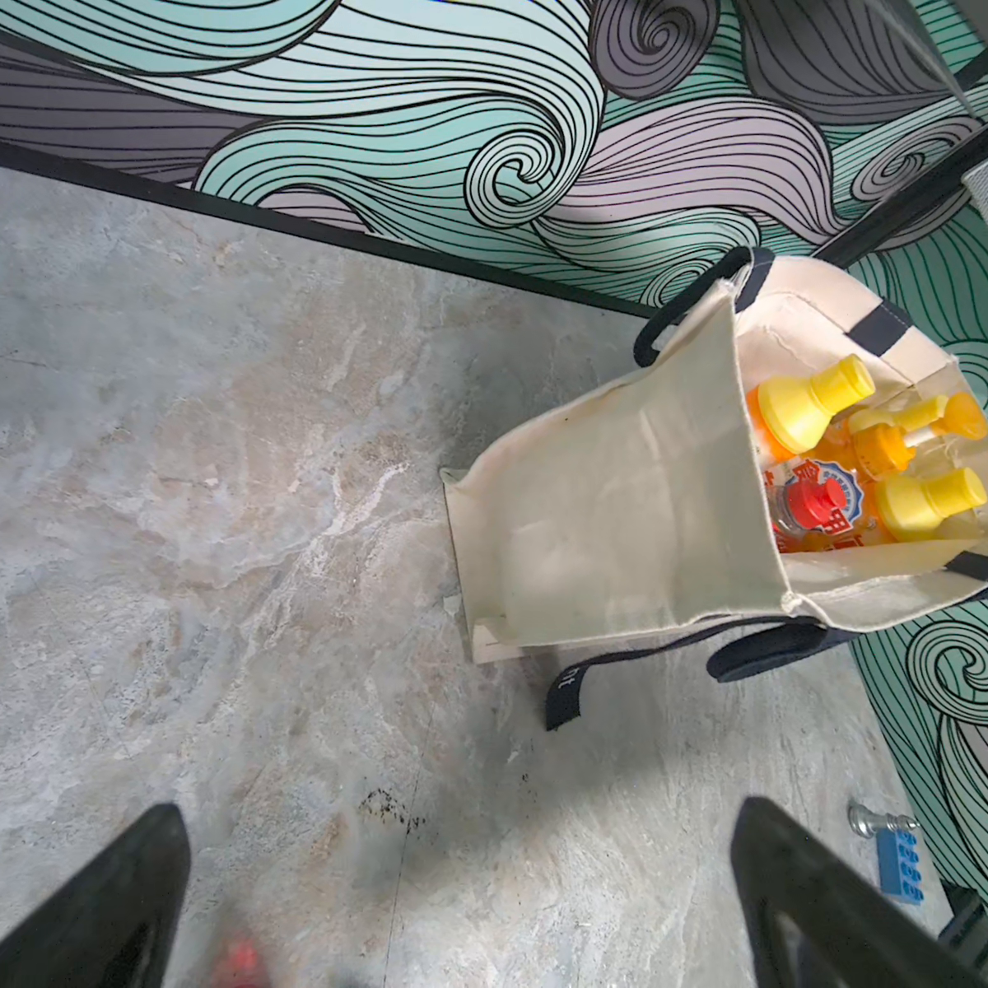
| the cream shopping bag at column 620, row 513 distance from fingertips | 9 inches |
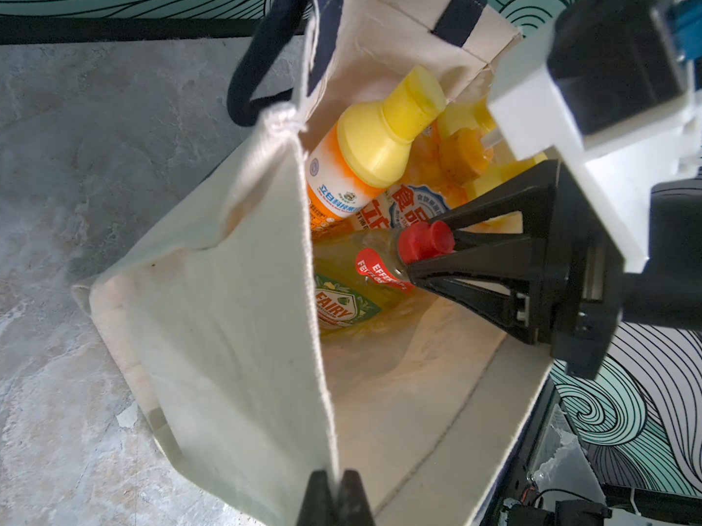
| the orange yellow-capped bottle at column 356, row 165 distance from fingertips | 7 inches |
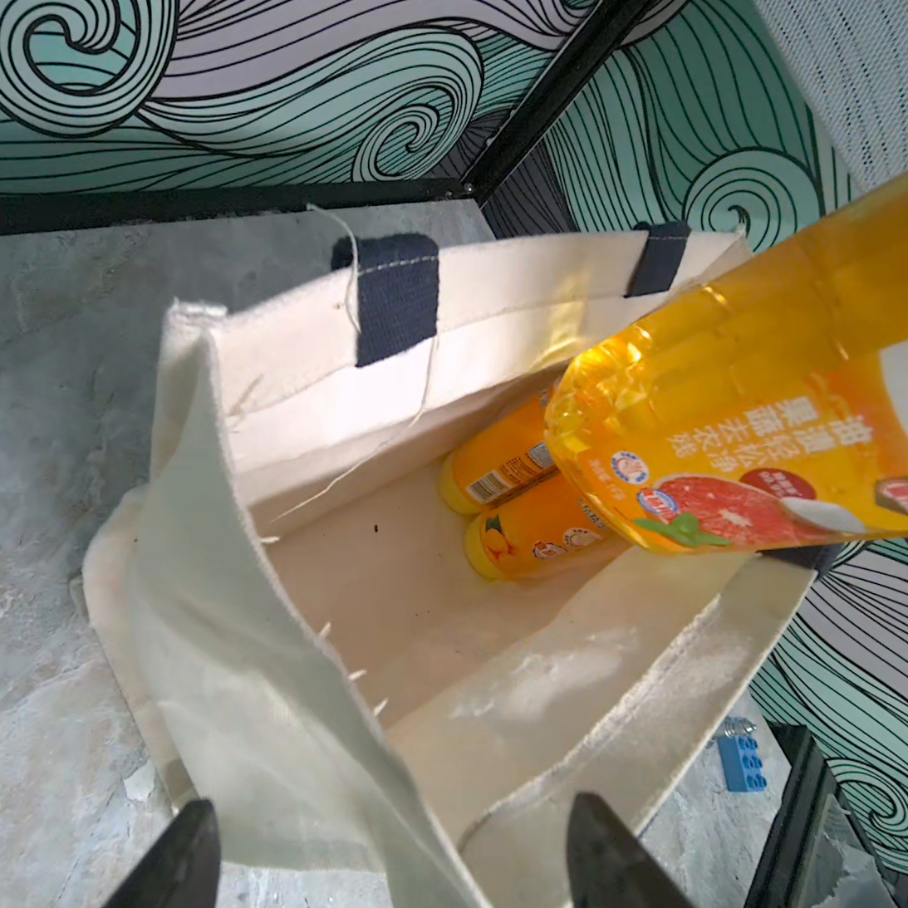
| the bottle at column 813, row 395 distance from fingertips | 7 inches |
